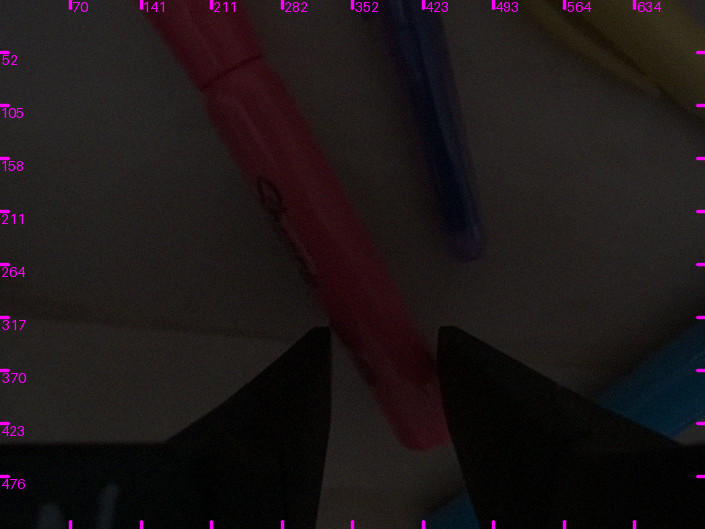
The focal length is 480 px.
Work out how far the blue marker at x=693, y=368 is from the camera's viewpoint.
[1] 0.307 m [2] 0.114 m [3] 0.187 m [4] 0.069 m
2
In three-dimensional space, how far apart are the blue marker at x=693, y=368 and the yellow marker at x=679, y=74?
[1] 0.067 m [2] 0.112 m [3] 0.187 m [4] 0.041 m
1
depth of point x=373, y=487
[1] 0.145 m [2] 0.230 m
1
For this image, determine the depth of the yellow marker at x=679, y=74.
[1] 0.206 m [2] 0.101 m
2
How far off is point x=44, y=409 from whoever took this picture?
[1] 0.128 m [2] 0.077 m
1
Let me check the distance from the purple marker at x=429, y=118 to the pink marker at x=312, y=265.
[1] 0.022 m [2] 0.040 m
2
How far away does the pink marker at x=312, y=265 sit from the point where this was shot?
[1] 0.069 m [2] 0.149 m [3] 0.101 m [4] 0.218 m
3
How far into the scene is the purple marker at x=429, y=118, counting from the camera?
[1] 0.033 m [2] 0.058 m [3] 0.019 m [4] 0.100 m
4
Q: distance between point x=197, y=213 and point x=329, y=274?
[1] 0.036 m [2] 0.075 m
1
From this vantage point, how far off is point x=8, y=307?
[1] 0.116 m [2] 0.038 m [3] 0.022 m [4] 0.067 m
1
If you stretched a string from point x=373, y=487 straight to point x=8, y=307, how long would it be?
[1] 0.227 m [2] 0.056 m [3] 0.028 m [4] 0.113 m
4
